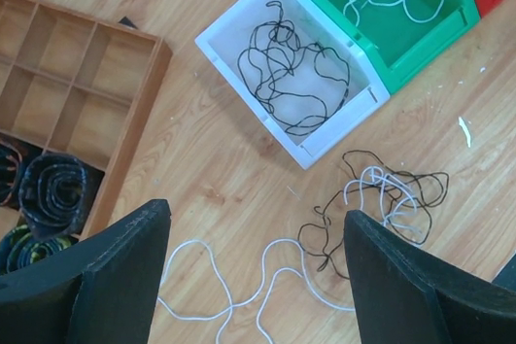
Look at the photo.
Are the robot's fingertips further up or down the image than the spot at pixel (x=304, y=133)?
Down.

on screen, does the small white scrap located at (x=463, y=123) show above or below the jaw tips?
Above.

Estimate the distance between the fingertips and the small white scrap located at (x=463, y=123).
Approximately 37.5 centimeters.

